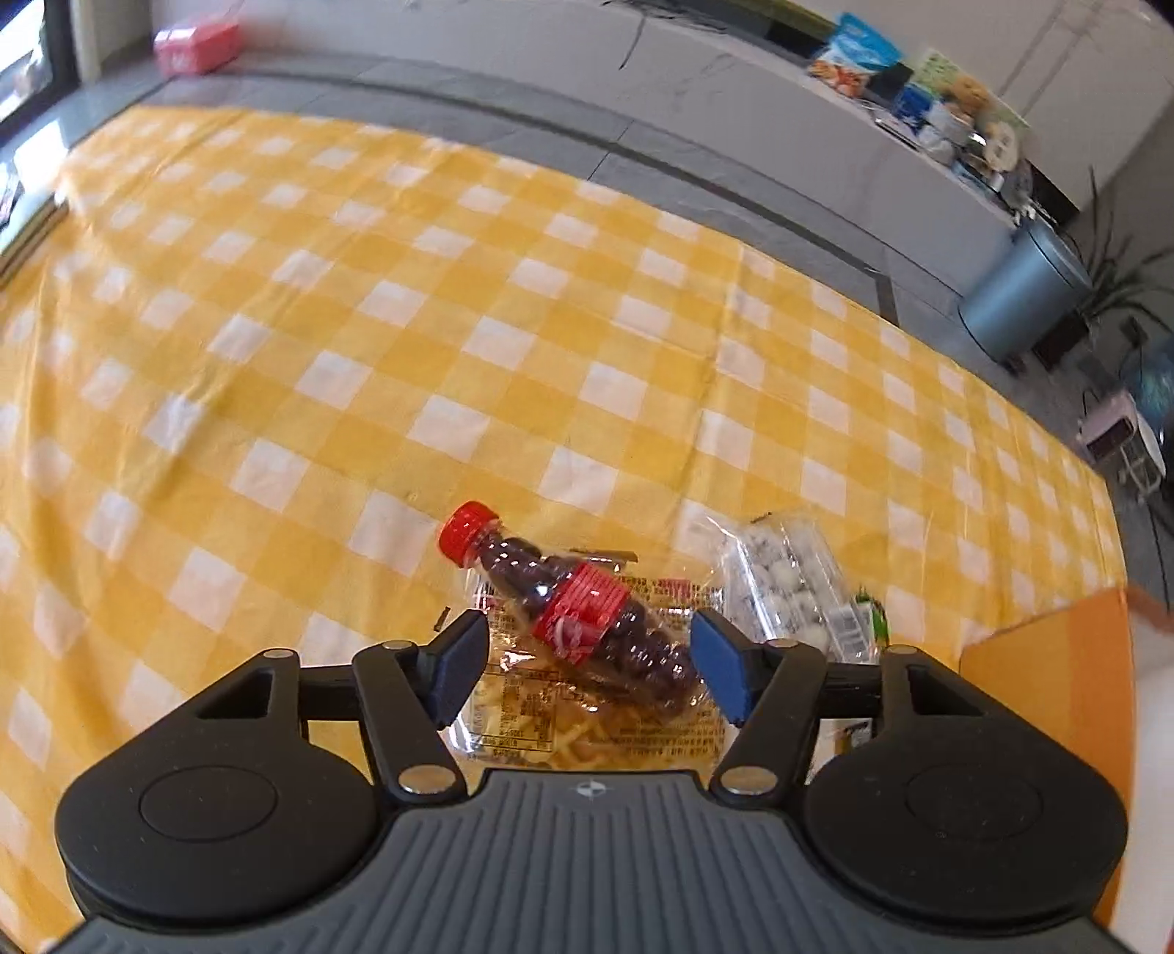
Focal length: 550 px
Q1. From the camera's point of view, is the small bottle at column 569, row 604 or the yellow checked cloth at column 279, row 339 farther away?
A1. The yellow checked cloth.

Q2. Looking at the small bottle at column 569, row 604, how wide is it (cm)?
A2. 2.7 centimeters.

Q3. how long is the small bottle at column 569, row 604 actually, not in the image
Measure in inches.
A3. 3.7 inches.

